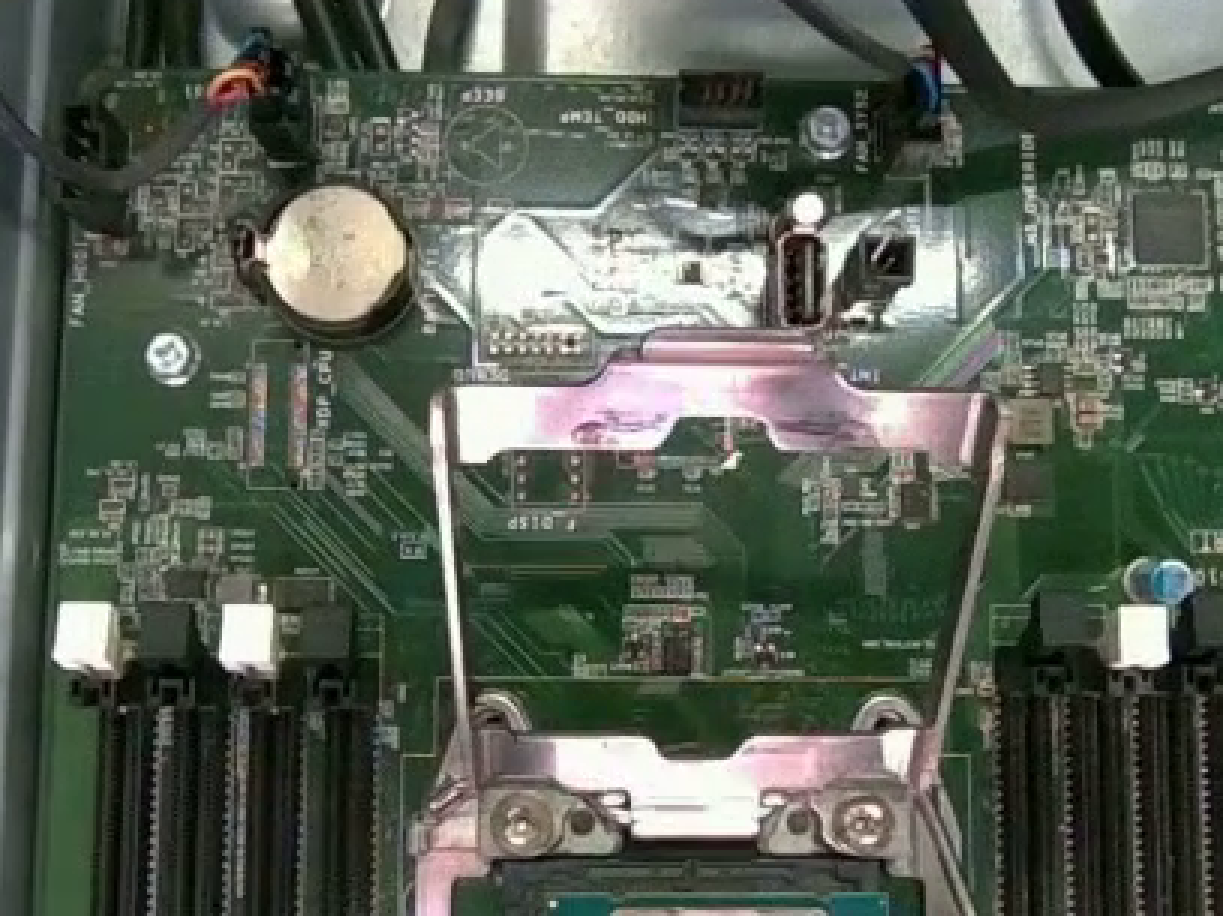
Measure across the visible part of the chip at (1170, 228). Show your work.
Actual size: about 1.1 cm
Endpoints: (1131, 228), (1206, 228)
Apparent size = 1206 - 1131 = 75 px
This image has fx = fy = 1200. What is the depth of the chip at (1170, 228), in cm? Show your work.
Depth = focal length * actual size / apparent size = 1200 * 1.1 / 75 = 17.6 cm
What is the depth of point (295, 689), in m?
0.160
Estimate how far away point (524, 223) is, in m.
0.174
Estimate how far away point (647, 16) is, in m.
0.193
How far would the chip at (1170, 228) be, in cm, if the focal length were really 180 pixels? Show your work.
Depth = focal length * actual size / apparent size = 180 * 1.1 / 75 = 2.6 cm
